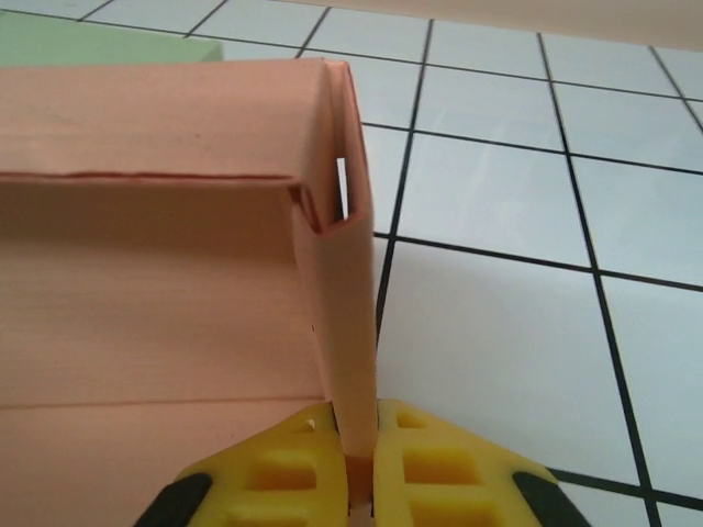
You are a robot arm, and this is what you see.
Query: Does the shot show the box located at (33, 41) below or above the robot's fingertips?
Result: above
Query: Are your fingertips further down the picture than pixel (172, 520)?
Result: no
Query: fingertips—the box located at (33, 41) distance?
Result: approx 11.8 inches
